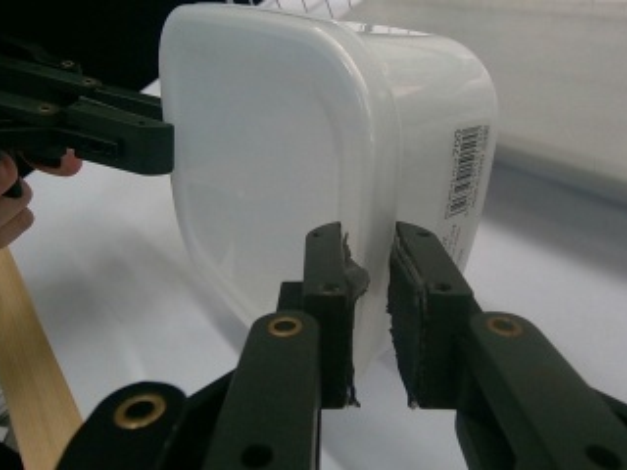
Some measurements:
(1) Which one is less deep in the scene, the point at <42, 192> or the point at <569, 194>? Reply in plain English.
Solution: the point at <569, 194>
(2) Please report the distance between the lens and the point at <381, 308>. Answer in inches. Reply in plain English.
Solution: Maybe 4.7 inches.
(3) the depth at the point at <38, 435>, in inches? Reply in plain English.
Solution: Approximately 10.4 inches.
(4) Depth of the point at <224, 175> from the viewer, in inches? Reply in plain English.
Solution: I'd estimate 6.8 inches.
(5) What is the true 3D distance from the point at <510, 357> to the point at <569, 194>, in inches? Reply in plain English.
Solution: Just about 7.4 inches.
(6) Estimate how far from the lens the point at <510, 357> is. Answer in inches. Reply in plain English.
Solution: It's 2.4 inches away.
